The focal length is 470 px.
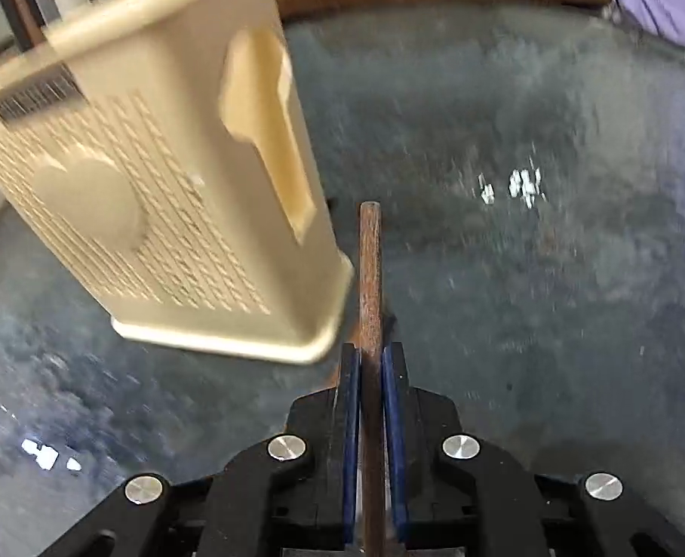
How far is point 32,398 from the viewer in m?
0.232

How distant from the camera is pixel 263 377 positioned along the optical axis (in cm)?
20.8

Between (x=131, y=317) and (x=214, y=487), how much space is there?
0.181 meters

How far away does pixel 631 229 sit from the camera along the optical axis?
208 millimetres

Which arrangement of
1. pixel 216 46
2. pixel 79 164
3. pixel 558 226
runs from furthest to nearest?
pixel 558 226
pixel 79 164
pixel 216 46

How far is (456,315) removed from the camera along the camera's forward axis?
0.205 m

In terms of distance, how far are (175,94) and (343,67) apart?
34.9 centimetres

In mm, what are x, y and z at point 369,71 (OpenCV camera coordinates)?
(23, -190, 397)

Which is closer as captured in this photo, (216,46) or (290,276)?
(216,46)

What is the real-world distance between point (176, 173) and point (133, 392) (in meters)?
0.140

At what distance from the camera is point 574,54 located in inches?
13.53

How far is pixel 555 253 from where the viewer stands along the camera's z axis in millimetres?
212

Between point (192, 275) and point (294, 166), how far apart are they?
5.9cm

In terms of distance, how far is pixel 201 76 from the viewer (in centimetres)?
10.9

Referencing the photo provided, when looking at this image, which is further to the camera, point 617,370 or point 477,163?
point 477,163

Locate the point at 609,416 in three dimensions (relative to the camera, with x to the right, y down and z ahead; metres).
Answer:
(0.102, 0.056, 0.153)

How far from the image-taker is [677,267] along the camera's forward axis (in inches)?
7.26

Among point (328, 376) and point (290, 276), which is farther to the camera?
point (328, 376)

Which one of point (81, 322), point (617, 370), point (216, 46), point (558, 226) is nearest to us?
point (216, 46)

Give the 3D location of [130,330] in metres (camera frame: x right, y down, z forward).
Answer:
(-0.118, 0.031, 0.240)

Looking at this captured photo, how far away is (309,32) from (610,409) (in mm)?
534

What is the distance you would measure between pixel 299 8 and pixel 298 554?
791 mm

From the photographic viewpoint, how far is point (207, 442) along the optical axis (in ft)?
0.629
